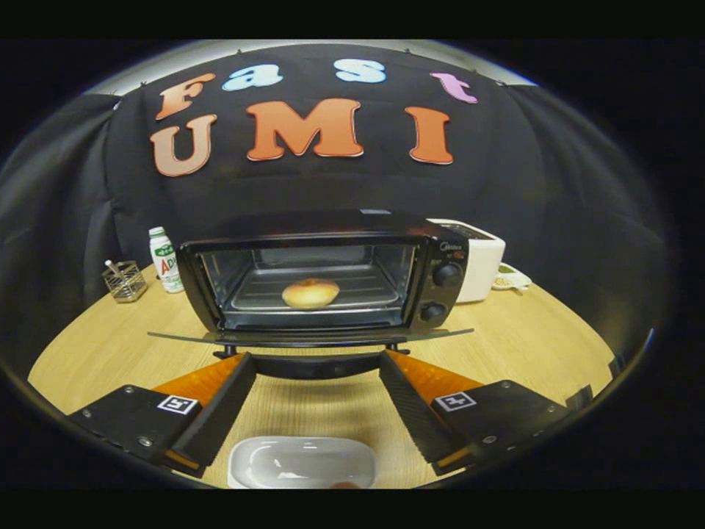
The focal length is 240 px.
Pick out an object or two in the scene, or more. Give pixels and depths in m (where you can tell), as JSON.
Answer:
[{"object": "small bottle", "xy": [164, 259], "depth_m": 0.424}, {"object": "lowered door", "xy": [311, 336], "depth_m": 0.329}, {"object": "white dish", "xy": [302, 461]}, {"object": "wire holder", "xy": [124, 281]}, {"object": "dark handle", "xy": [317, 365]}, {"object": "wooden table", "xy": [91, 345]}]

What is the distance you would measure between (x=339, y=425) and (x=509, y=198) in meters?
0.97

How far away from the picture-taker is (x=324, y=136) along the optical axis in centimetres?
63.3

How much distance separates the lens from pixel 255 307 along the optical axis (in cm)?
30.8

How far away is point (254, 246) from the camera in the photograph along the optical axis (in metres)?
0.26

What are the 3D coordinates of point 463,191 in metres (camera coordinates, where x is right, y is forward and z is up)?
(0.395, 0.741, 0.291)

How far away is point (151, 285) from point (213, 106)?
2.316ft

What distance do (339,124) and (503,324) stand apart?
2.438 feet

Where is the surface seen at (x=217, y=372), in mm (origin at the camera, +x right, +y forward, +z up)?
(-74, 107, -71)

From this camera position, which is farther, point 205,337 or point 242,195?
point 242,195

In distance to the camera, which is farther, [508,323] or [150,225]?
[150,225]

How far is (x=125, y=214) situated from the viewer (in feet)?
2.10

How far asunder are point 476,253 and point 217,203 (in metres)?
0.78

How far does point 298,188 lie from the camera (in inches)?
27.69

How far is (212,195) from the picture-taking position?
0.68 meters

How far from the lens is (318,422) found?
0.703 ft

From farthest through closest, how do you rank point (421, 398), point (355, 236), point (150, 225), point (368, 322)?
point (150, 225), point (368, 322), point (355, 236), point (421, 398)

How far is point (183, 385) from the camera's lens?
0.268 ft
